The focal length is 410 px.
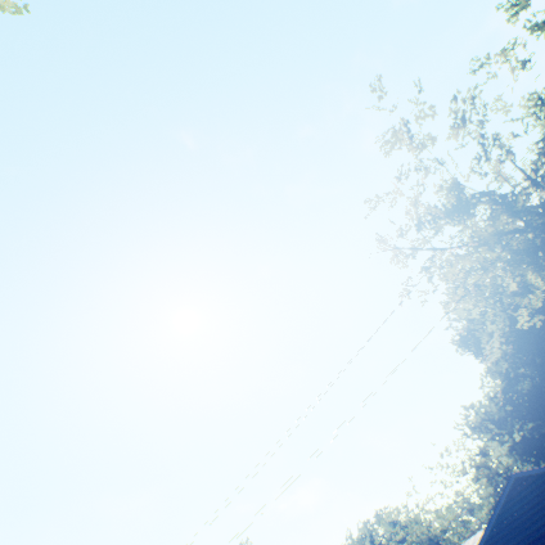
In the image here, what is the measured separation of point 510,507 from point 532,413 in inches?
857

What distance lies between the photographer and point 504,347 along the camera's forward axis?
3447cm

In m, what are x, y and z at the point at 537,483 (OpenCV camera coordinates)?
(11.26, 8.97, 15.58)

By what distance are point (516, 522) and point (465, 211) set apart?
44.1ft

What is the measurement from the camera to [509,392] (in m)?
34.8

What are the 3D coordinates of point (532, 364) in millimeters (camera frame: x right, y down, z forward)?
(23668, 8402, 34093)

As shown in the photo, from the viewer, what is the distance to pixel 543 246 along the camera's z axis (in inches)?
685

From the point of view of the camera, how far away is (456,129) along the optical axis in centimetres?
1589

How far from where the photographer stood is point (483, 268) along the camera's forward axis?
19708 mm

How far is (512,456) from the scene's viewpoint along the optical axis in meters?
42.0

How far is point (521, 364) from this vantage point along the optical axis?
34.3m

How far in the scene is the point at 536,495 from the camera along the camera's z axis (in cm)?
1549

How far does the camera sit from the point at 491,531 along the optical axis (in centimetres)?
1644

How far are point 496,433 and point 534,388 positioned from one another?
5.45 m

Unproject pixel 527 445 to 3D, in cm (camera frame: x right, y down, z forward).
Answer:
(2682, 1818, 3894)
